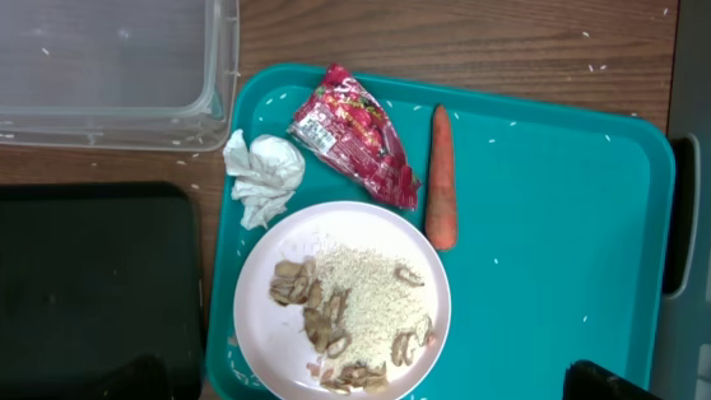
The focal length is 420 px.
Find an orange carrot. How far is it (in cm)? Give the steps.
Location: (441, 199)
Edge pixels: (441, 106), (441, 250)
Apparent size = 250 − 106 = 144 px
True size ≈ 12.9 cm
Distance = focal length × true size ÷ apparent size = 420 × 12.9 ÷ 144 = 37.6 cm
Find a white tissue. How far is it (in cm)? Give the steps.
Location: (266, 167)
Edge pixels: (259, 136), (275, 214)
Apparent size = √((275 − 259)² + (214 − 136)²) = 80 px
True size ≈ 6.5 cm
Distance = focal length × true size ÷ apparent size = 420 × 6.5 ÷ 80 = 34.1 cm
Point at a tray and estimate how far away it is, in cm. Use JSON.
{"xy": [563, 170], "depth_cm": 39.4}
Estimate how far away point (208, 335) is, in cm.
35.0
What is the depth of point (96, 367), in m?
0.350
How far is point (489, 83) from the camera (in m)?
0.388
